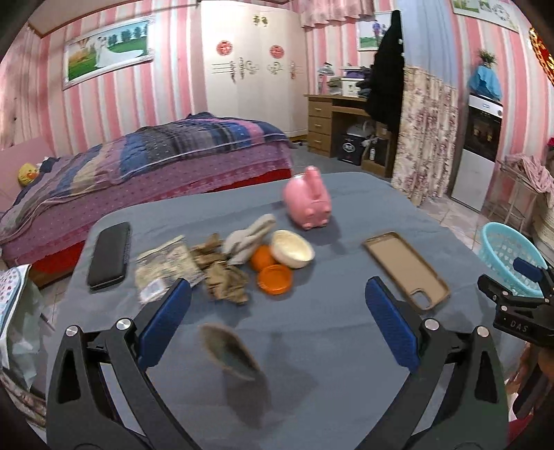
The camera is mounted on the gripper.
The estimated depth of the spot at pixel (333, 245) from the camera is 31.6 cm.
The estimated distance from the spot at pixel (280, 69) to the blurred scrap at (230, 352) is 312.6 cm.
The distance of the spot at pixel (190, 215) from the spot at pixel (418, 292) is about 40.4 cm.
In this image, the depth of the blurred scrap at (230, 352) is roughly 14.6 cm.
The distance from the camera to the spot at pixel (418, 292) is 22.7 cm.
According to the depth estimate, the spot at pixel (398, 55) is 106.9 cm from the camera.
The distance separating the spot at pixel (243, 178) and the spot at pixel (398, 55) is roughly 153.6 cm.
